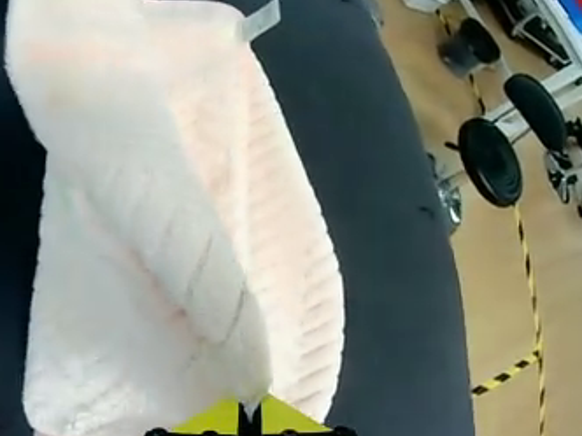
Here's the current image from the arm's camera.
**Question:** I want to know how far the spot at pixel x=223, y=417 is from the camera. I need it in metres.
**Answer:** 0.09 metres

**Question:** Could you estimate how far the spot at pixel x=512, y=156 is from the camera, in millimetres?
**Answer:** 1101 millimetres

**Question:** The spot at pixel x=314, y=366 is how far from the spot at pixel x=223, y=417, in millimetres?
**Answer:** 151 millimetres

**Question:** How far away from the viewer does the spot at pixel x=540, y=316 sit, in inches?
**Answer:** 58 inches

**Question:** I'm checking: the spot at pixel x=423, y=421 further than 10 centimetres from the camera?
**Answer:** yes

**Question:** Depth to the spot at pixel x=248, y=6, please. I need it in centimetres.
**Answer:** 35 centimetres

